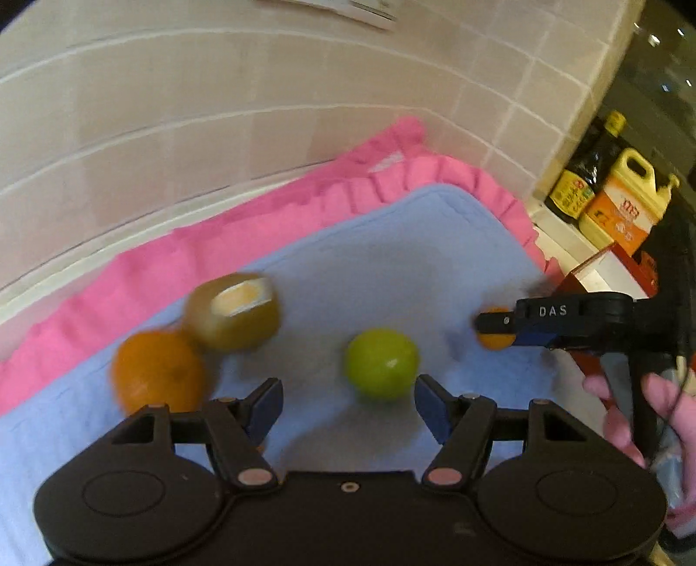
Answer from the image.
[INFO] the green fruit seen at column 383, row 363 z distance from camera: 193 mm.
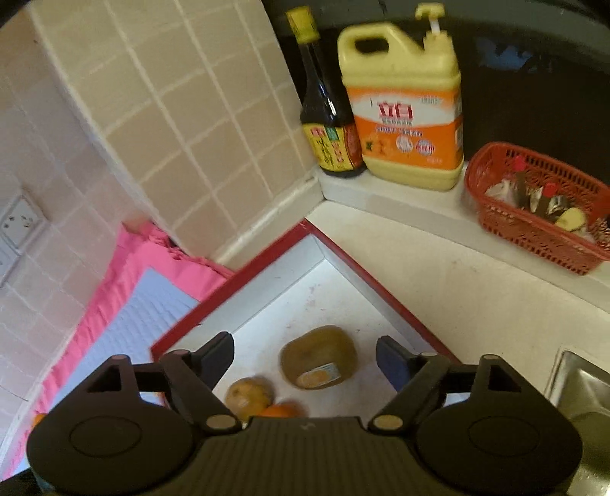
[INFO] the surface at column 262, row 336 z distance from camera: 310 mm.
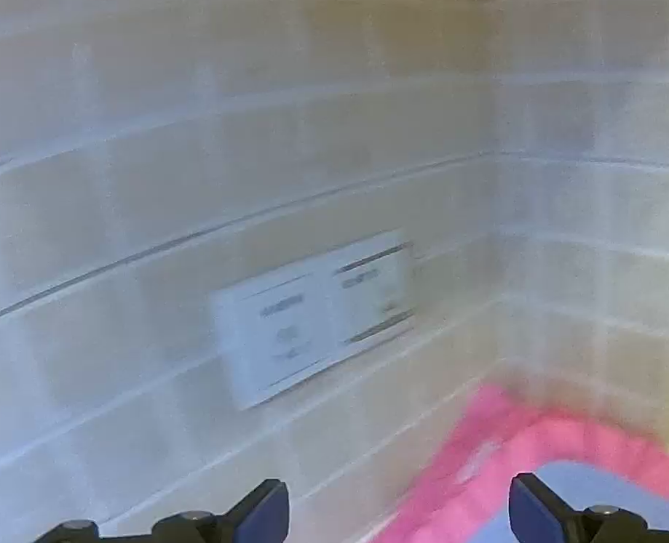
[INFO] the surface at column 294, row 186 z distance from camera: 376 mm.
